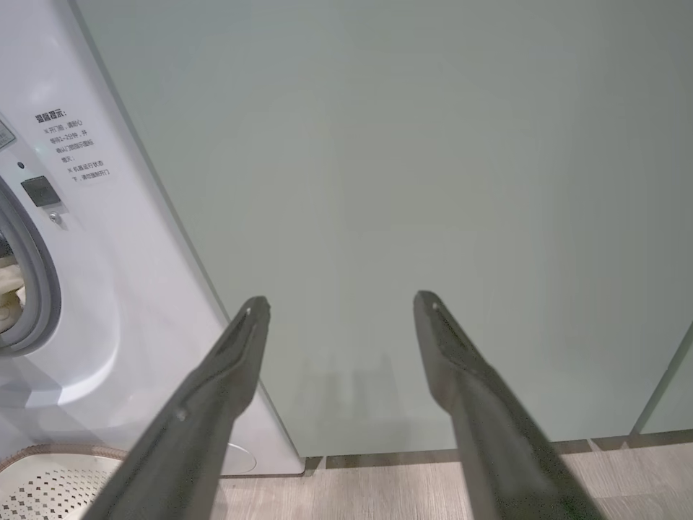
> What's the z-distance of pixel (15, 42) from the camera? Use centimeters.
It's 18.6 centimeters away.
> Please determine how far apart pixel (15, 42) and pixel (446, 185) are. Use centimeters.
About 26.9 centimeters apart.
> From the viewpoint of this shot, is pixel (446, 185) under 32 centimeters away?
Yep
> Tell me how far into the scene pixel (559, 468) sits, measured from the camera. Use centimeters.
It's 6.1 centimeters away.
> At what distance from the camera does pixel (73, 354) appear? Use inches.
Its depth is about 14.8 inches.
